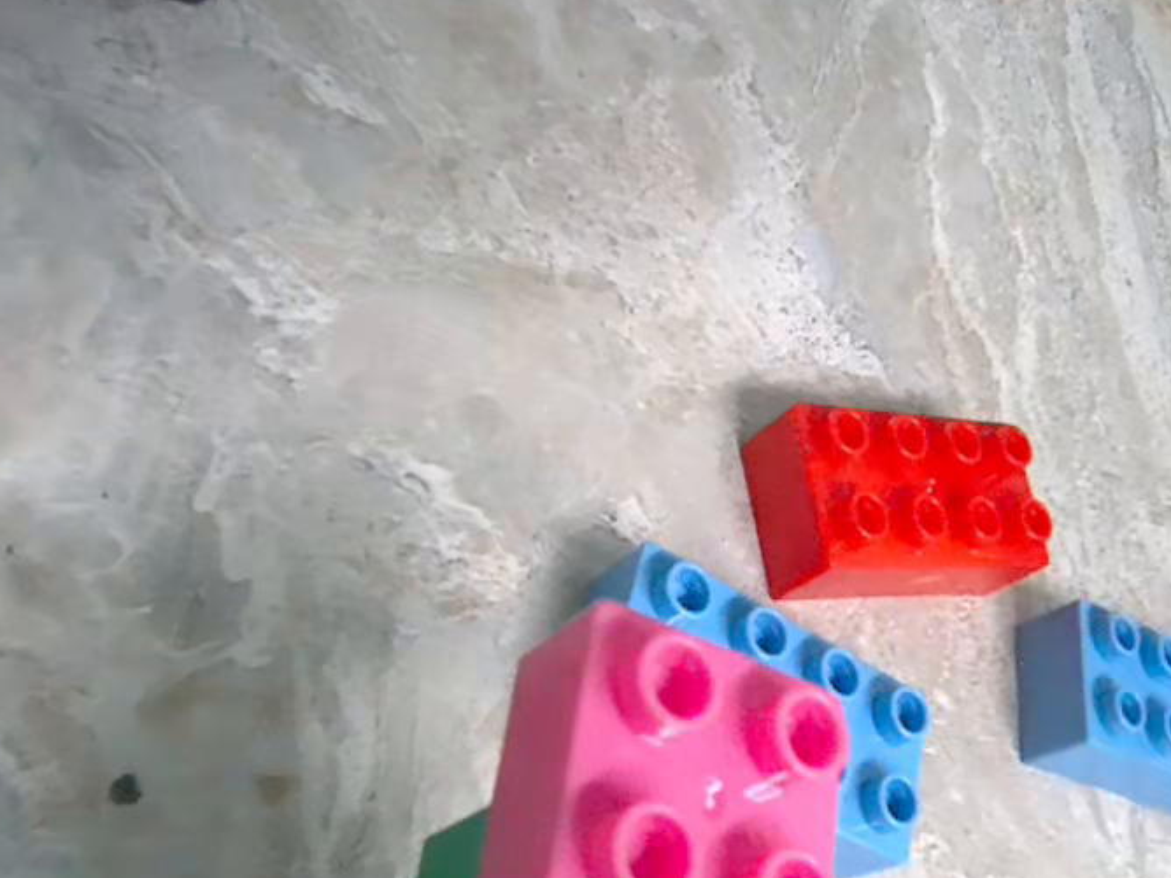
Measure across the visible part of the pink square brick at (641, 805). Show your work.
True span ≈ 3.2 cm
Endpoints: (498, 777), (833, 844)
Apparent span = √((833 − 498)² + (844 − 777)²) = 342 px
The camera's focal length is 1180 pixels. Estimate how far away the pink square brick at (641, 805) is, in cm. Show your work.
Depth = focal length × true span / apparent span = 1180 × 3.2 / 342 = 11.0 cm
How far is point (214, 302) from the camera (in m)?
0.186
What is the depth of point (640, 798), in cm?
10.6
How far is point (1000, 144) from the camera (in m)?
0.324
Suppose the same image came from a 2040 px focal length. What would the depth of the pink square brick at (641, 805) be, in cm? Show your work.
Depth = focal length × true span / apparent span = 2040 × 3.2 / 342 = 19.1 cm
